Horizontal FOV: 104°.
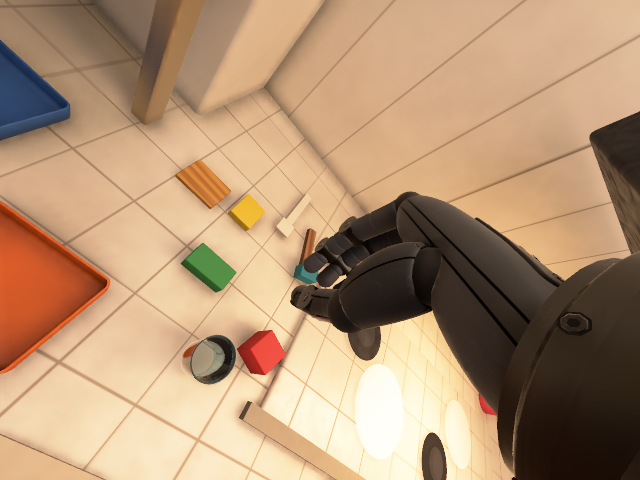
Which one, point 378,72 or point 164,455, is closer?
point 164,455

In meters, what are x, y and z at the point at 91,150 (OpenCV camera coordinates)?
(-0.337, -0.132, 0.367)

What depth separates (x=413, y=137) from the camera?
2.006ft

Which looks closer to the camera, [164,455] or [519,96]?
[164,455]

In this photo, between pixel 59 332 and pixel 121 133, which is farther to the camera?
pixel 121 133

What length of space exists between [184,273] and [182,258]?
0.03 metres

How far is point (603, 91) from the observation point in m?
0.44

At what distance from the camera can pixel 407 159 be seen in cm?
65.2

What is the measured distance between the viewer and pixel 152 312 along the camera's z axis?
0.36 m

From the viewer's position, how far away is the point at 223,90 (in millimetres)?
494

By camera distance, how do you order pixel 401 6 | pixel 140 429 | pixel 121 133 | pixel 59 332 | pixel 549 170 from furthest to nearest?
1. pixel 549 170
2. pixel 401 6
3. pixel 121 133
4. pixel 140 429
5. pixel 59 332

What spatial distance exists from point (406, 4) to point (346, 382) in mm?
756

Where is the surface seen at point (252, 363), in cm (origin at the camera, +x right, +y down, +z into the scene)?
(-10.8, 19.8, 40.0)

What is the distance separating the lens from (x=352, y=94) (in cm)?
60.1

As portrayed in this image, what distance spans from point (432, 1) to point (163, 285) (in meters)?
0.67

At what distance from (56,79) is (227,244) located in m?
0.34

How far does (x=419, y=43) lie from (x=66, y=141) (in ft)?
2.05

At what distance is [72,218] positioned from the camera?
0.33 m

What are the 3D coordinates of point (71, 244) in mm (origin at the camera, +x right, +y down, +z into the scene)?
(-321, 6, 322)

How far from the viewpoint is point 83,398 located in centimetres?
28.9

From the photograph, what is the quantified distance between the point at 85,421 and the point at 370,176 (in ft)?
2.36

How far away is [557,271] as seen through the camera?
694 mm

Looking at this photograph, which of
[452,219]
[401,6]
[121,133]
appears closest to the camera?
[452,219]
